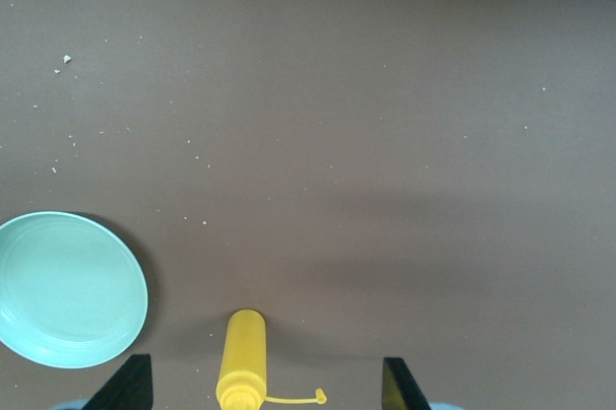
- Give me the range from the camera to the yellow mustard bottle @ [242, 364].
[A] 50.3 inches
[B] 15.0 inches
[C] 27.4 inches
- [B]
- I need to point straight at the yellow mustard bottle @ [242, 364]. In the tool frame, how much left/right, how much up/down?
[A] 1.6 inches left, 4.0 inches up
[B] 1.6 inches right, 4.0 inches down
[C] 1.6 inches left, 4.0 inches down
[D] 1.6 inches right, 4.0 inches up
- [C]
